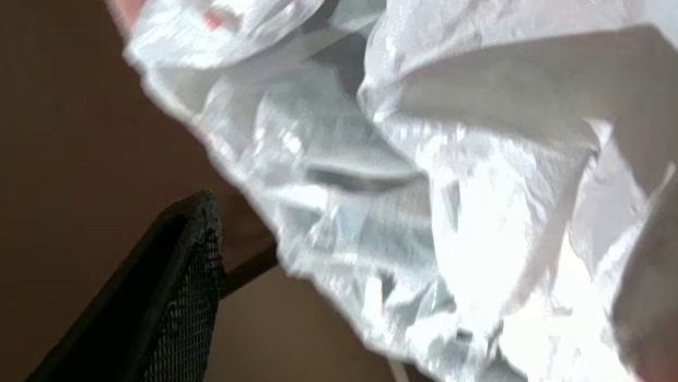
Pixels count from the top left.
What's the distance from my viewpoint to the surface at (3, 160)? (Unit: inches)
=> 26.9 inches
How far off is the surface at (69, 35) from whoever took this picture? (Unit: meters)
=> 0.701 meters
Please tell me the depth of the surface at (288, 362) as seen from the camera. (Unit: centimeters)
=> 91.2 centimeters
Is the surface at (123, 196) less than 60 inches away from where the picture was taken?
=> Yes
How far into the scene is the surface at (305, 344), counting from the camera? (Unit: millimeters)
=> 924 millimeters
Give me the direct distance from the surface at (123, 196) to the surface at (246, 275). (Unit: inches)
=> 6.8 inches
